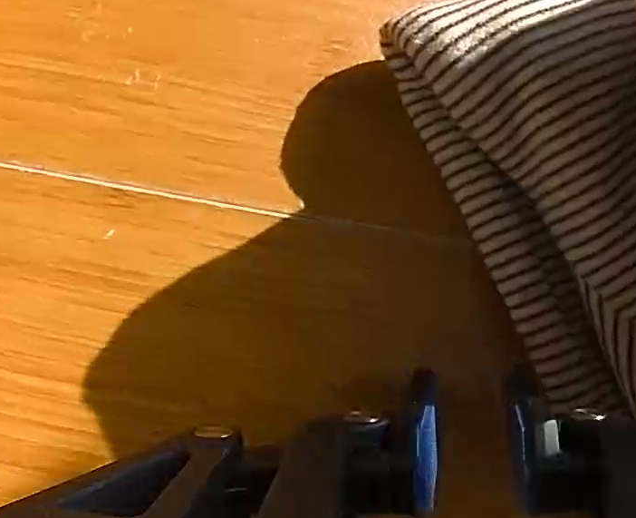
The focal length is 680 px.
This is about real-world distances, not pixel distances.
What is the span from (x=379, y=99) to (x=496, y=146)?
4.2 cm

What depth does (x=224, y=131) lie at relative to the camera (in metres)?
0.175

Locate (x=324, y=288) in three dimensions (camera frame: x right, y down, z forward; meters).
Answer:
(0.002, 0.007, 0.171)

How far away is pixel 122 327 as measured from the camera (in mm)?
161

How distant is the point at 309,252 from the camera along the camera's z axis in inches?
6.80

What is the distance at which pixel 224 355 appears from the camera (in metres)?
0.164

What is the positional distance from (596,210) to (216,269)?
0.303 feet

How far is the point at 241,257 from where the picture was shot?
0.169 m

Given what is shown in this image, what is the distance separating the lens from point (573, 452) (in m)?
0.091

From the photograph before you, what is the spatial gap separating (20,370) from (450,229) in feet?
0.389

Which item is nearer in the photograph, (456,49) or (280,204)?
(456,49)

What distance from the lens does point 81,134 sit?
0.167 meters

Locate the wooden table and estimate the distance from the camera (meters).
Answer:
(60, 4), 0.172 meters

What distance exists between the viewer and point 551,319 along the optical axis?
0.158 m

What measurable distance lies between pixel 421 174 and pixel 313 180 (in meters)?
0.030

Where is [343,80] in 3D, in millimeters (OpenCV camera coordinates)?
(6, -49, 183)
